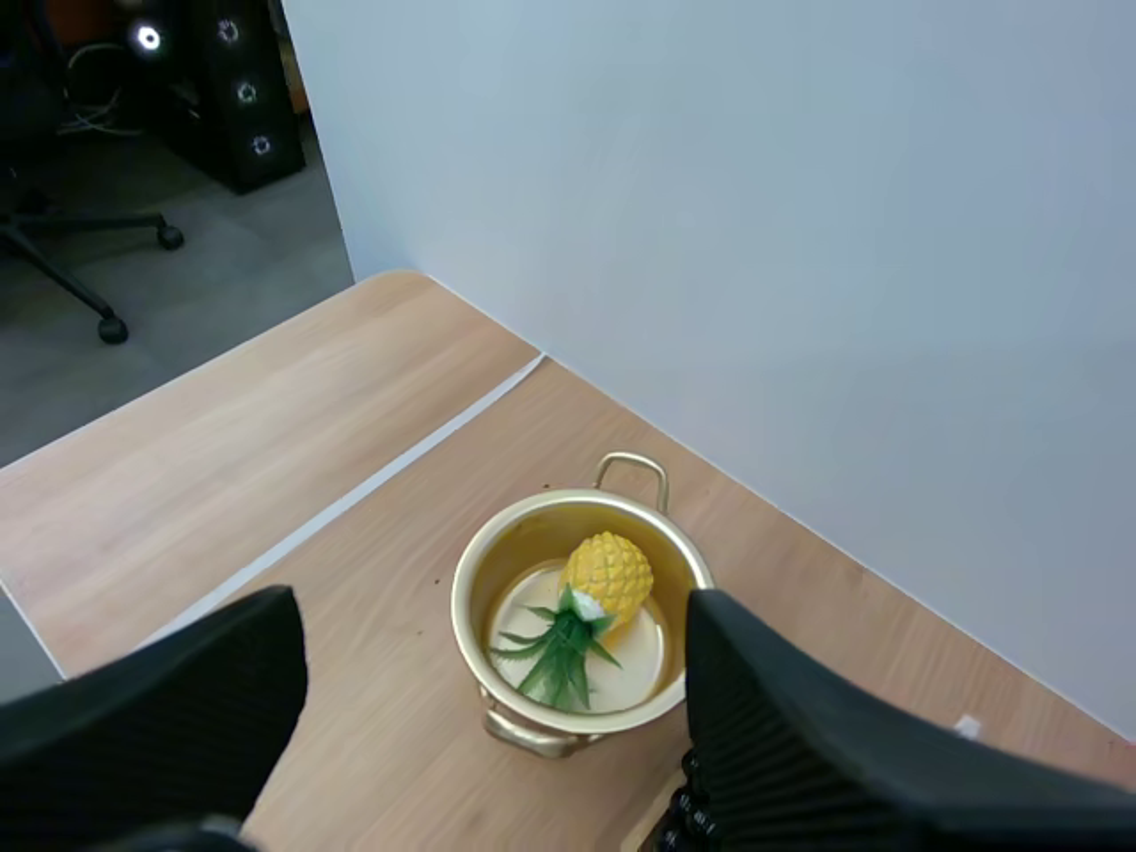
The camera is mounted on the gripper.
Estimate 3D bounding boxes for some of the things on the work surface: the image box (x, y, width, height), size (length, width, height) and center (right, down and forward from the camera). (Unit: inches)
gold metal pot: [451, 451, 263, 307], [6.5, 6.3, 3.4], [0.4, 4.9, 17.5] in

